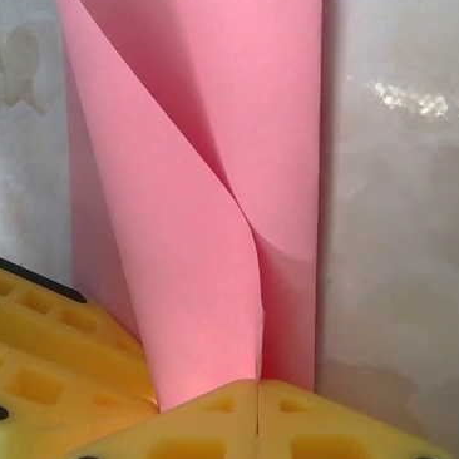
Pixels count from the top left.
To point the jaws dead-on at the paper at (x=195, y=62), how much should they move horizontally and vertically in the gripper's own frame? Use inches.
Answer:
left by 0.5 in, then up by 2.3 in
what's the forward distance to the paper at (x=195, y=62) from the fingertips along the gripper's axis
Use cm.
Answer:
~3.1 cm
